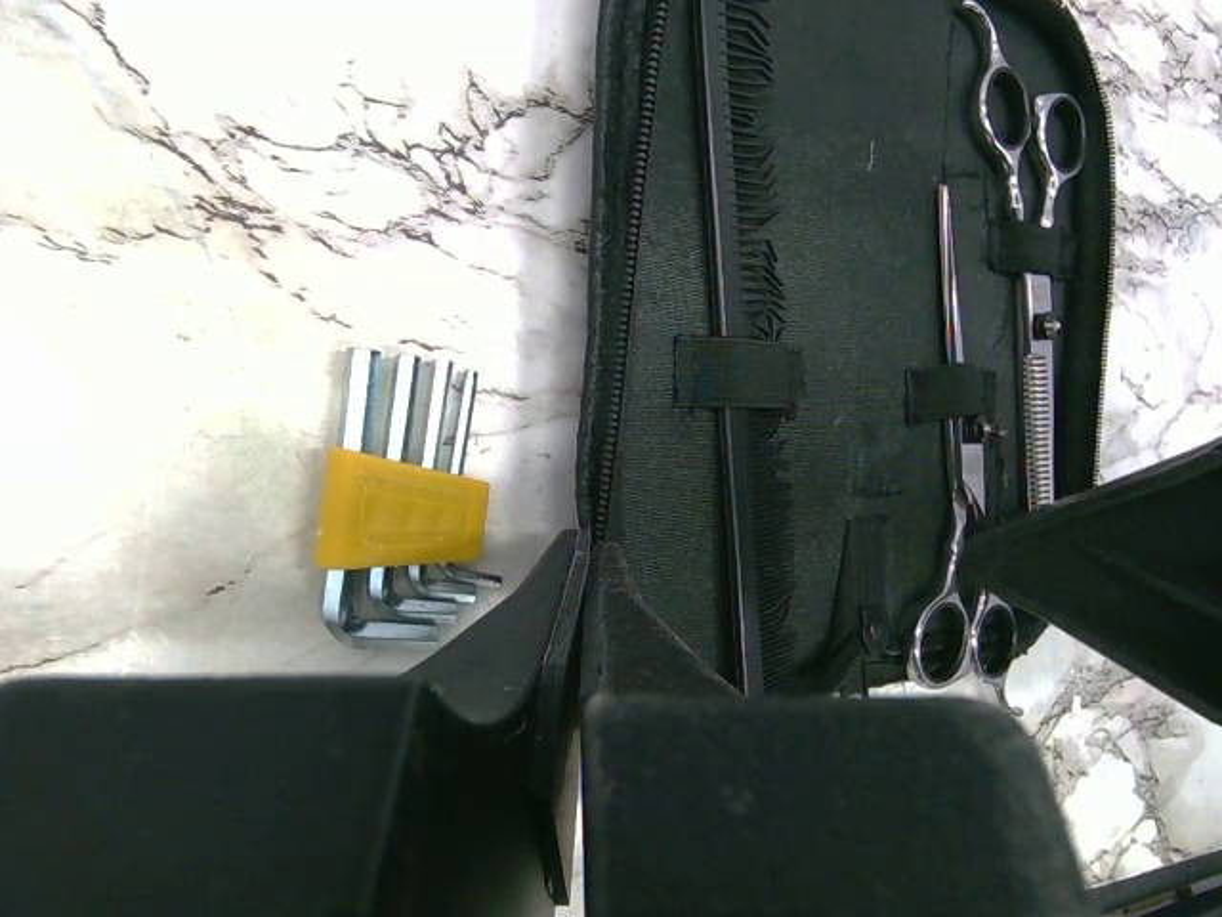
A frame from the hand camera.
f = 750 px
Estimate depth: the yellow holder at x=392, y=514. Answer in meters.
0.146 m
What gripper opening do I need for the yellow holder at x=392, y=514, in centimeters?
1.9 cm
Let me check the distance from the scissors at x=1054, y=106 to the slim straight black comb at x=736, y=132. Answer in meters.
0.127 m
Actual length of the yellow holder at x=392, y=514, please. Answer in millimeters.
33 mm
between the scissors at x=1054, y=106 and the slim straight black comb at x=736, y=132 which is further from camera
The scissors
